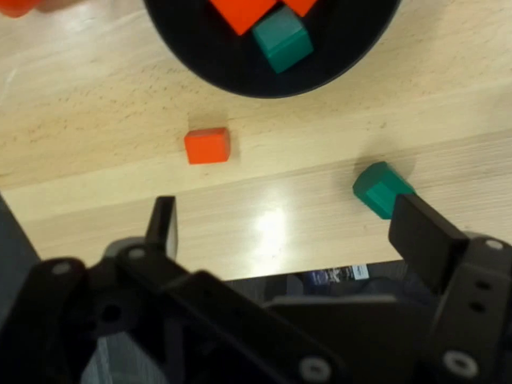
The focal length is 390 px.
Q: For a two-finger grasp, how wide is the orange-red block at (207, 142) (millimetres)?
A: About 41 mm, judging by the image.
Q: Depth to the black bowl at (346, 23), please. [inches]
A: Close to 11 in.
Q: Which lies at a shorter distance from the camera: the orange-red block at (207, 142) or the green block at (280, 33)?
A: The green block is in front.
